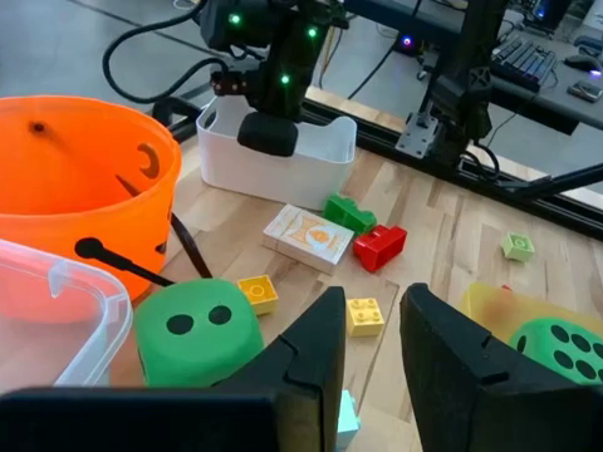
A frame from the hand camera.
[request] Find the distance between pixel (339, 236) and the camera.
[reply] 0.480 metres
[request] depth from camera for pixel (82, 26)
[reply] 3.232 metres
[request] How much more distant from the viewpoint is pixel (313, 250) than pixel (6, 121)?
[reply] 0.096 metres
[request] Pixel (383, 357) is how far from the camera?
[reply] 0.384 metres
